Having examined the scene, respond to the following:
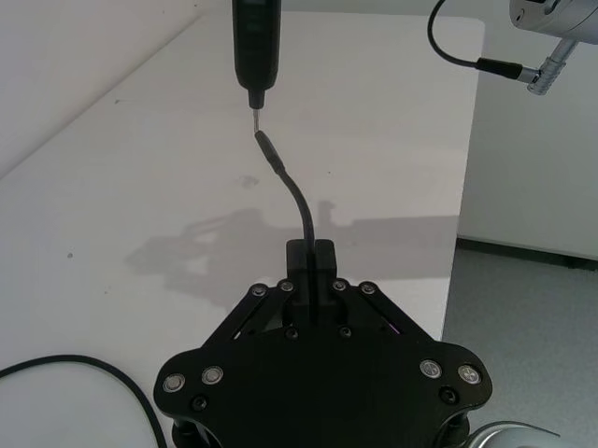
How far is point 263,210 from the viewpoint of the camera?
1.219 ft

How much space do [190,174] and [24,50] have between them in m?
0.247

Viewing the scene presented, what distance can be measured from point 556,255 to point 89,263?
3.934 feet

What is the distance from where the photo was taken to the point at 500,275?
101.2cm

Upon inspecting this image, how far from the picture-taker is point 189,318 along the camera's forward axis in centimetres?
28.2

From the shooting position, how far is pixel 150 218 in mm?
359

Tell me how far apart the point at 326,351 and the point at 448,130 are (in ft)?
1.263

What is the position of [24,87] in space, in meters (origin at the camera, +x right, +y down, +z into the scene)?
(-0.326, -0.155, 0.431)

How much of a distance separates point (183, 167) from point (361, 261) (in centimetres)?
23.7

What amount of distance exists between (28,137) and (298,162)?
332mm

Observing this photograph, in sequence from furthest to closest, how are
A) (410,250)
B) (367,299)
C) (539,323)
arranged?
(539,323) → (410,250) → (367,299)

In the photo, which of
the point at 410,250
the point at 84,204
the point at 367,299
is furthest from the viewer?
the point at 84,204

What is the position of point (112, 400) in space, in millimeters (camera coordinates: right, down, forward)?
(-122, 119, 238)

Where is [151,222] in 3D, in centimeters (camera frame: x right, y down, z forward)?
(-14.4, 0.4, 35.6)

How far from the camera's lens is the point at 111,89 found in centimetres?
56.1

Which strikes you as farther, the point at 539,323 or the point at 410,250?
the point at 539,323

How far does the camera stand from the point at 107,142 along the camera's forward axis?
45.3 cm

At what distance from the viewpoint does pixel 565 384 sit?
2.635ft

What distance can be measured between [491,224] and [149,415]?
3.213 ft

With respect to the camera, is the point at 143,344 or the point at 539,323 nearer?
the point at 143,344

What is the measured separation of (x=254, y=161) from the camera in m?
0.432

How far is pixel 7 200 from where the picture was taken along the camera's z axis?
0.377m

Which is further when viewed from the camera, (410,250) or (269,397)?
(410,250)
